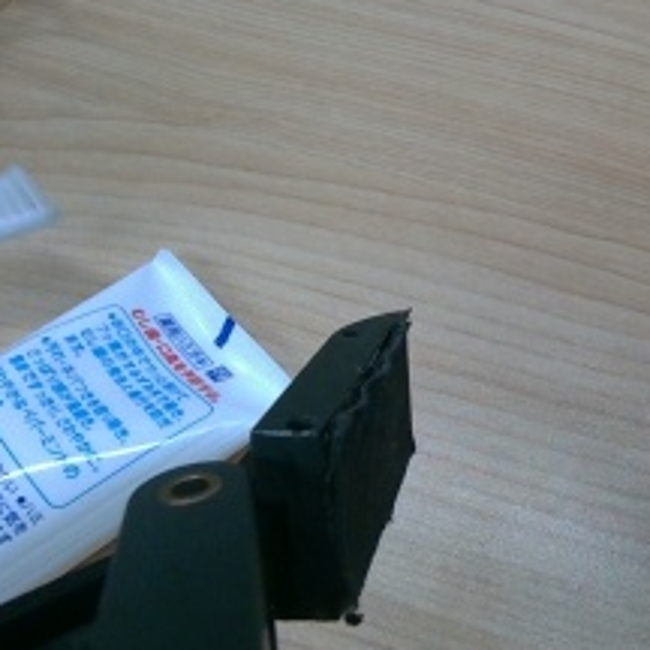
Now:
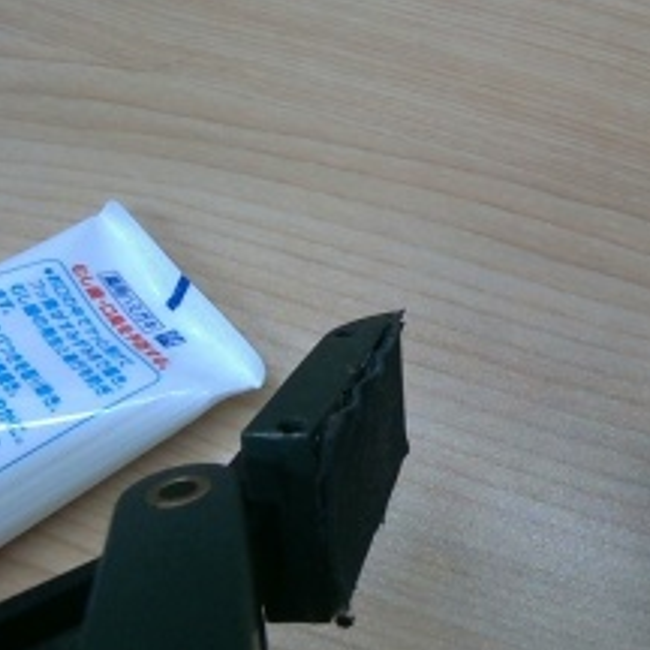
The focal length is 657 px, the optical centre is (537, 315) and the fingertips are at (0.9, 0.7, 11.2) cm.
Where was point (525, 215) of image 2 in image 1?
[536, 250]
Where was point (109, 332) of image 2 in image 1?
[166, 369]
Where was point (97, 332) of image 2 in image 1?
[156, 370]
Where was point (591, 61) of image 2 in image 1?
[595, 102]
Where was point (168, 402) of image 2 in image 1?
[220, 431]
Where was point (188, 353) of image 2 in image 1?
[235, 386]
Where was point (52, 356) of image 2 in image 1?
[119, 393]
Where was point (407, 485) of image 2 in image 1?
[432, 502]
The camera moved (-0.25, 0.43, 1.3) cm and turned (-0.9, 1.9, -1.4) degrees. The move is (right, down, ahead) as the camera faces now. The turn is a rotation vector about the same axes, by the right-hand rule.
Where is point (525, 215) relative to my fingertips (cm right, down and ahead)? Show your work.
Same point in image 1: (536, 250)
Lens distortion: small
With the camera's turn undone = (536, 250) rotated by (0.9, -1.9, 1.4) degrees = (516, 239)
Shift in y = 239 - 215 = 24 px
Pixels from centre = 239 - 315 = -76 px
Depth = (focal length * move down - pixels from centre * move ahead) / shift = (657 * 0.43 - (-76) * 1.3) / 24 = (282.51 - (-98.8)) / 24 = 381.31 / 24 = 15.9 cm
Right of the camera = (x - centre x) * depth / focal length = (525 - 537) * 15.9 / 657 = -0.3 cm
Down from the camera = (y - centre y) * depth / focal length = (215 - 315) * 15.9 / 657 = -2.4 cm
Offset = (right, down, depth) - fingertips = (-0.3, -2.4, 15.9) - (0.9, 0.7, 11.2) = (-1.2, -3.1, 4.7) cm
Would closing now pinch that exact spot? no
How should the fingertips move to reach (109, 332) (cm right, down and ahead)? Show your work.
Same point in image 1: (166, 369)
Lens distortion: small
With the camera's turn undone = (166, 369) rotated by (0.9, -1.9, 1.4) degrees = (136, 350)
Shift in x = 136 - 109 = 27 px
Pixels from centre = 136 - 537 = -401 px
Depth = (focal length * move right - pixels from centre * move ahead) / shift = (657 * (-0.25) - (-401) * 1.3) / 27 = (-164.25 - (-521.3)) / 27 = 357.05 / 27 = 13.2 cm
Right of the camera = (x - centre x) * depth / focal length = (109 - 537) * 13.2 / 657 = -8.6 cm
Down from the camera = (y - centre y) * depth / focal length = (332 - 315) * 13.2 / 657 = 0.3 cm
Offset = (right, down, depth) - fingertips = (-8.6, 0.3, 13.2) - (0.9, 0.7, 11.2) = (-9.5, -0.4, 2.0) cm
Would closing now pinch that exact spot? no
